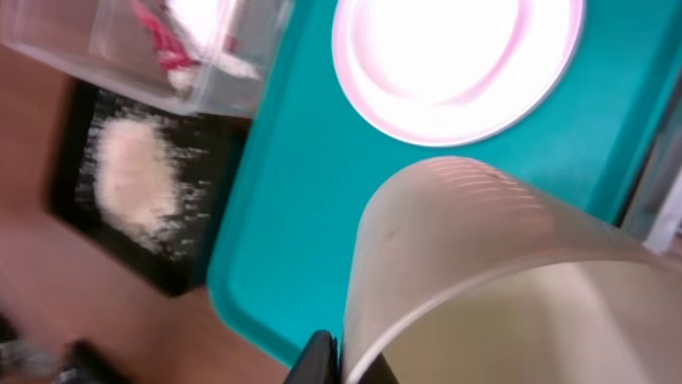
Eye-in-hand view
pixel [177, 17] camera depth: 43.2 cm
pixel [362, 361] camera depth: 7.5 cm
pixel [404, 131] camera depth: 34.4 cm
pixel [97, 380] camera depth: 50.1 cm
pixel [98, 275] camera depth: 54.4 cm
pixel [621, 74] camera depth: 29.4 cm
